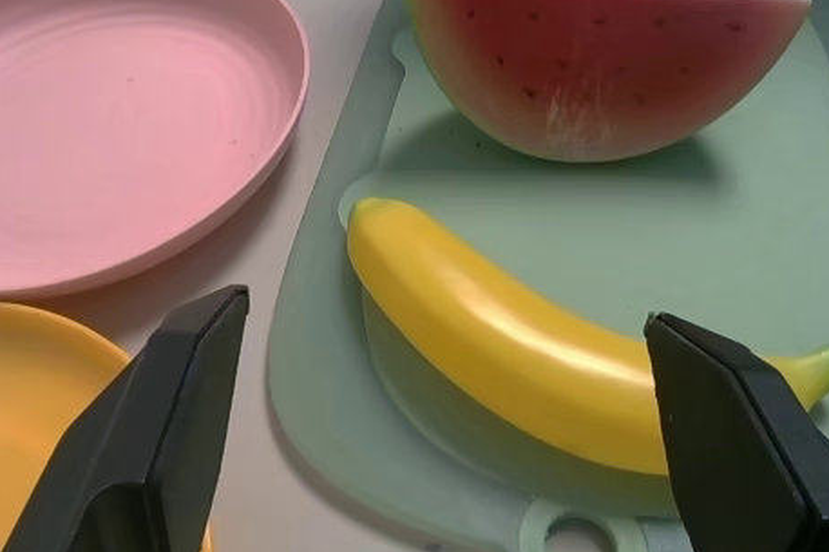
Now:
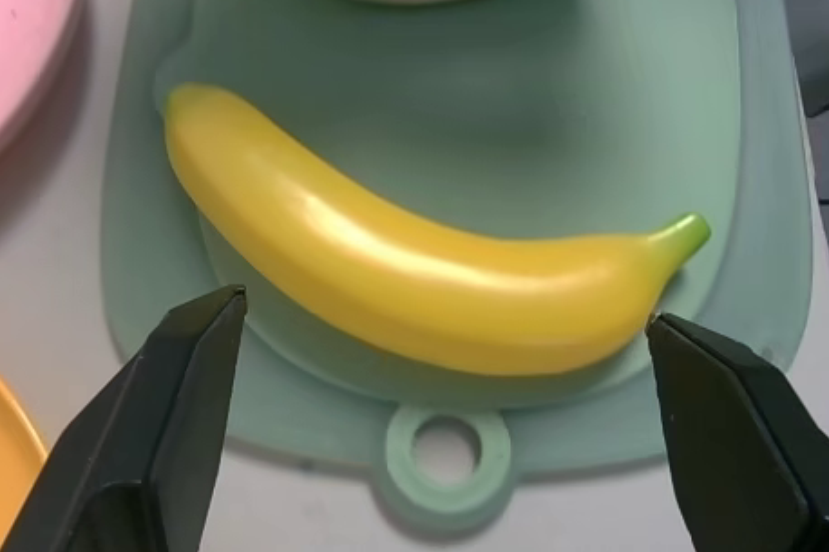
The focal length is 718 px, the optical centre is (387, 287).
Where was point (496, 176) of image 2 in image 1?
[638, 307]
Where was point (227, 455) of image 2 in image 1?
[357, 525]
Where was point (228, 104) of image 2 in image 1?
[409, 211]
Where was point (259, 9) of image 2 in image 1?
[434, 158]
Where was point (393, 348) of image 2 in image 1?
[537, 432]
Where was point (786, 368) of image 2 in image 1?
out of view
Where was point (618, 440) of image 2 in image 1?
out of view
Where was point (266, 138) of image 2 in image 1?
[440, 238]
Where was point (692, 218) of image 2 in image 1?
out of view
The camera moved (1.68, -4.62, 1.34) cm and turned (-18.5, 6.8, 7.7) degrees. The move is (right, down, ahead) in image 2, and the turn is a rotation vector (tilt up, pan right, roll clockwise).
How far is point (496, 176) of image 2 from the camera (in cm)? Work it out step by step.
Same point in image 1: (638, 307)
Lens distortion: small
Corrected for the turn = (638, 307) rotated by (18.5, -6.8, -7.7) degrees = (540, 43)
Shift in y = 43 - 176 = -133 px
Pixels from centre = 43 - 287 = -244 px
Depth = (focal length * move down - pixels from centre * move ahead) / shift = (718 * (-4.62) - (-244) * 1.34) / (-133) = (-3317.16 - (-326.96)) / (-133) = -2990.2 / (-133) = 22.5 cm
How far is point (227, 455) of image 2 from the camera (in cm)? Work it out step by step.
Same point in image 1: (357, 525)
Lens distortion: small
Corrected for the turn = (357, 525) rotated by (18.5, -6.8, -7.7) degrees = (290, 294)
Shift in y = 294 - 455 = -161 px
Pixels from centre = 294 - 287 = 7 px
Depth = (focal length * move down - pixels from centre * move ahead) / shift = (718 * (-4.62) - 7 * 1.34) / (-161) = (-3317.16 - 9.38) / (-161) = -3326.54 / (-161) = 20.7 cm
